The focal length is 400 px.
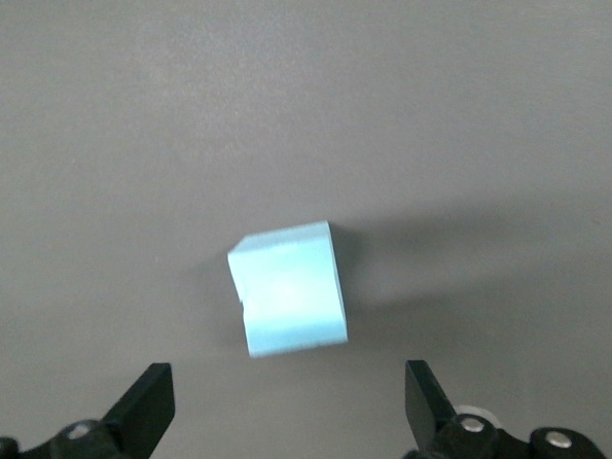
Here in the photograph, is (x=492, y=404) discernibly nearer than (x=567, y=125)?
No

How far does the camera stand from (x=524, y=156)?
259 millimetres

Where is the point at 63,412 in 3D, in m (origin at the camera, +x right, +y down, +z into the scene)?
(-0.184, 0.139, 0.302)

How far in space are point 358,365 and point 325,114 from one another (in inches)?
6.98

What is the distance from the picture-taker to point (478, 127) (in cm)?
25.7

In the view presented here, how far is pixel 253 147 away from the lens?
0.870 ft

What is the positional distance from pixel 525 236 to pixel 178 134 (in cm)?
24.3

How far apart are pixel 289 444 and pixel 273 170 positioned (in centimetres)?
20.5

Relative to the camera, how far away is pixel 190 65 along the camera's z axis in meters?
0.259

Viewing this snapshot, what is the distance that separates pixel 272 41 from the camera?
0.834ft

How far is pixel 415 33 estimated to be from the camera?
25.0 centimetres

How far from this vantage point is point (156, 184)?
27.2 centimetres

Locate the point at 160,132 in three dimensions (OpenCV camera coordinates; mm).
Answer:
(-96, -64, 266)

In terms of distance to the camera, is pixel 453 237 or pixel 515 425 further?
pixel 515 425

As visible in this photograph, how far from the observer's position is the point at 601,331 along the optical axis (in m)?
0.276

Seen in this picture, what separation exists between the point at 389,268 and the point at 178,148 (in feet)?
0.536

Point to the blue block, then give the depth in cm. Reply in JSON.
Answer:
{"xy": [289, 289], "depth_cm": 21.8}
